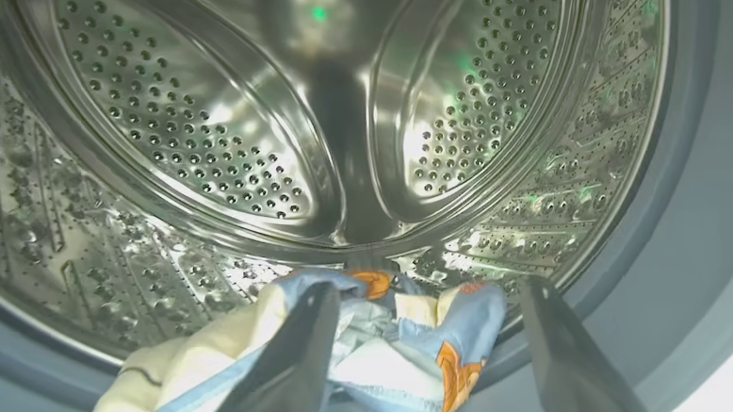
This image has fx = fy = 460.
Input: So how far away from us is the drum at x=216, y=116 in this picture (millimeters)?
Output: 465 millimeters.
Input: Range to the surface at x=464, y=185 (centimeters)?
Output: 50.6 centimeters.
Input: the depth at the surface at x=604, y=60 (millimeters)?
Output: 385 millimeters.
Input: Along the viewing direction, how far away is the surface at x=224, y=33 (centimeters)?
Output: 43.1 centimeters.
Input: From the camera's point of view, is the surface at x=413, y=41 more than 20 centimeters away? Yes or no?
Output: Yes.
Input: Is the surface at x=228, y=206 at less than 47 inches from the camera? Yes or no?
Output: Yes.
